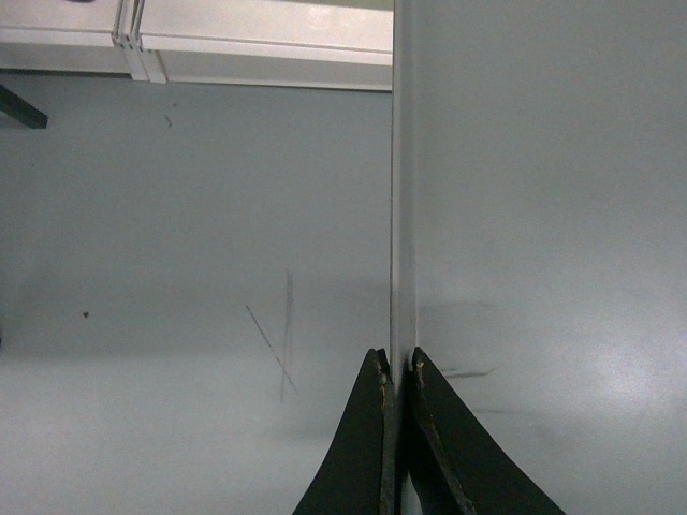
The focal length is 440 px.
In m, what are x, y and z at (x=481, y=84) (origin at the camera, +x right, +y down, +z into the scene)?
(0.040, -0.057, 0.135)

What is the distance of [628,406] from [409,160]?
0.288 feet

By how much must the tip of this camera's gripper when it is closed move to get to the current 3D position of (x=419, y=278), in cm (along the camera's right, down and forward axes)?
(1.0, -1.9, 2.3)

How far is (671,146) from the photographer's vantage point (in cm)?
13.9

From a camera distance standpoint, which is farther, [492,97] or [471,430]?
[492,97]

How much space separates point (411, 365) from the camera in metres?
0.089

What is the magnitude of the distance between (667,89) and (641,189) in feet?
0.167

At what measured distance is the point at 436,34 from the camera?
138 millimetres

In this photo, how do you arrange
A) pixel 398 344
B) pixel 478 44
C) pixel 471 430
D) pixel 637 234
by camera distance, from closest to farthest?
pixel 471 430
pixel 398 344
pixel 637 234
pixel 478 44

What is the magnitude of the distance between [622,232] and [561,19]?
8.1 cm

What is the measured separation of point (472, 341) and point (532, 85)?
3.24 inches

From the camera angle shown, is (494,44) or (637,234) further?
(494,44)

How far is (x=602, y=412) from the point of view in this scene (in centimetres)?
10.4

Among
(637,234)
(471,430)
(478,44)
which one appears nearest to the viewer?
(471,430)

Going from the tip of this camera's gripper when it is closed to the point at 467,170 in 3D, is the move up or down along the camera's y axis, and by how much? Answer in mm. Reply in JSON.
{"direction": "up", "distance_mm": 50}

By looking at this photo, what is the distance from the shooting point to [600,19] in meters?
0.150

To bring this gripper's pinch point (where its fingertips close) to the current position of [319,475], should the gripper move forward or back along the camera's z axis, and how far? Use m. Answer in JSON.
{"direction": "back", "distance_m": 0.036}

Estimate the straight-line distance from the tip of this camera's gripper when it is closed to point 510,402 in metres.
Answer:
0.031

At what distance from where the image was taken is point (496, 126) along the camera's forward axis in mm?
126

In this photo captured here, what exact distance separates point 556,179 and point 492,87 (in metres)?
0.038

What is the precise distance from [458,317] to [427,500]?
0.145 ft

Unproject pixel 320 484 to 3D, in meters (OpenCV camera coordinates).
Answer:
(-0.005, 0.032, 0.064)

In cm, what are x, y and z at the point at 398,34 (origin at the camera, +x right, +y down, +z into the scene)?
(1.4, -7.0, 13.1)

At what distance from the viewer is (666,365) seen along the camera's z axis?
115mm

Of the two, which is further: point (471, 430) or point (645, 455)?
point (645, 455)

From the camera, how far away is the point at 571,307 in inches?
4.33

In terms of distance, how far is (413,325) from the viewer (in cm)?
11.3
